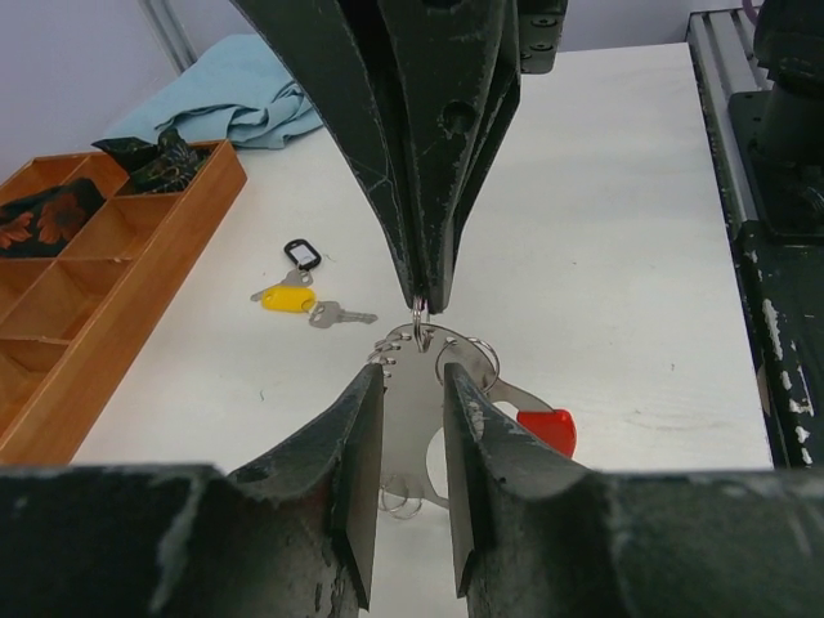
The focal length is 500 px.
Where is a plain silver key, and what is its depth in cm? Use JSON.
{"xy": [327, 314], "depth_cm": 38.3}
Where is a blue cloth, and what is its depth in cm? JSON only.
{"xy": [238, 95], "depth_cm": 57.9}
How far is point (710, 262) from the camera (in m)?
0.350
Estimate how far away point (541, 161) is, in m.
0.462
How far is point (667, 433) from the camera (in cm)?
27.6
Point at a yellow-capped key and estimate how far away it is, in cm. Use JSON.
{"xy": [287, 299], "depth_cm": 39.9}
